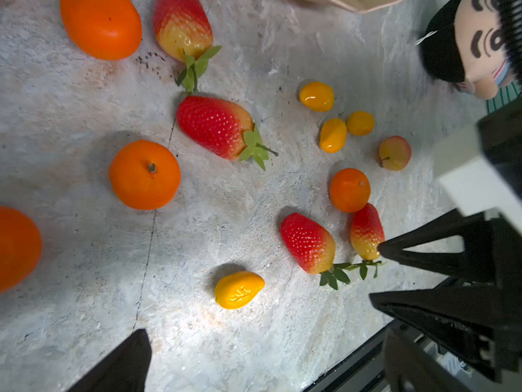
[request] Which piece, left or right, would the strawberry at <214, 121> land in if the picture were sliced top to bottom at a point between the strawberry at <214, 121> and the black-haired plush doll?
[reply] Left.
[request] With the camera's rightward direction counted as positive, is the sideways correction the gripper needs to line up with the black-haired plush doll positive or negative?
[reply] Positive.
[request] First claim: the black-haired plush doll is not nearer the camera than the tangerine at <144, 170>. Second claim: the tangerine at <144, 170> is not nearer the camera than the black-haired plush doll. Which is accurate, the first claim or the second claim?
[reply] The first claim.
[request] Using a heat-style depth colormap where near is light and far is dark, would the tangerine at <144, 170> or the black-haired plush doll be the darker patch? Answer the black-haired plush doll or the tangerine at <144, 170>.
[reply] The black-haired plush doll.
